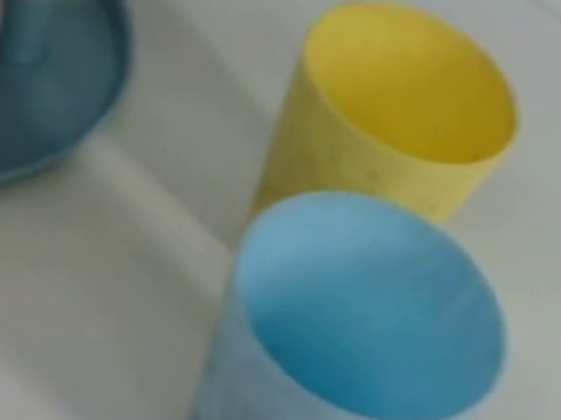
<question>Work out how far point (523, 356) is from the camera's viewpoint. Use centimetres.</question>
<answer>about 41.1 cm</answer>
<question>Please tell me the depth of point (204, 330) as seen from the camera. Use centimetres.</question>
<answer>about 37.1 cm</answer>
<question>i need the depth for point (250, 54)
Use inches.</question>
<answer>about 18.8 in</answer>
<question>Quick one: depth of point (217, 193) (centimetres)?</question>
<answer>about 41.6 cm</answer>
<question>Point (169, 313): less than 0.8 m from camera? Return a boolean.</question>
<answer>true</answer>
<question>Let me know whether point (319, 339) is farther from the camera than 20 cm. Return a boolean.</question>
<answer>true</answer>
